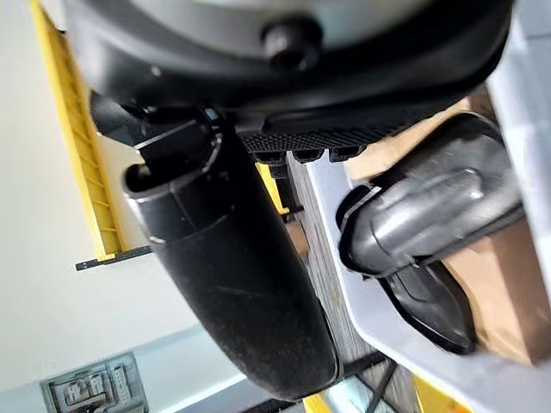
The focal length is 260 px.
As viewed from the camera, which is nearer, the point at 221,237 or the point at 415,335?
the point at 221,237

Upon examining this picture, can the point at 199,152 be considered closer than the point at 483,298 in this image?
Yes

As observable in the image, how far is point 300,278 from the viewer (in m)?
0.085

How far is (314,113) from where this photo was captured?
0.068 metres

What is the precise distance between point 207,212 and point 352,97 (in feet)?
0.151

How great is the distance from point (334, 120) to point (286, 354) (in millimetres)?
74

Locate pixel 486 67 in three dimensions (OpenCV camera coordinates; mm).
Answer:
(53, -37, 64)

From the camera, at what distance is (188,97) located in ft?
0.201

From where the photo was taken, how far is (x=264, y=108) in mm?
65

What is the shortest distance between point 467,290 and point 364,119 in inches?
15.40

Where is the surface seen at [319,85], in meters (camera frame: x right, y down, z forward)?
(0.011, -0.030, 0.061)

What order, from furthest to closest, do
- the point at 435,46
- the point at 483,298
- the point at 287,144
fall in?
the point at 483,298 → the point at 287,144 → the point at 435,46

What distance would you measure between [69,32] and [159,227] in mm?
50

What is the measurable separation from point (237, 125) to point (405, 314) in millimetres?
481

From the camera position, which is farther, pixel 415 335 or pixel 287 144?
pixel 415 335

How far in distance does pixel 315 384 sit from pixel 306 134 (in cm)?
9.0

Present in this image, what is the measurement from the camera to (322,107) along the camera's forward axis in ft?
0.218

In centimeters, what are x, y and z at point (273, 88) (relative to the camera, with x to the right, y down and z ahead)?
(0.0, -2.9, 6.0)

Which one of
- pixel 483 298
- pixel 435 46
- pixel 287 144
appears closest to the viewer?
pixel 435 46

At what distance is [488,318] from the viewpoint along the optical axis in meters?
0.338

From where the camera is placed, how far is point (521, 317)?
0.307 m

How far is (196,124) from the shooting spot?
0.062 m

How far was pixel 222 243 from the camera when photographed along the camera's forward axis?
68mm
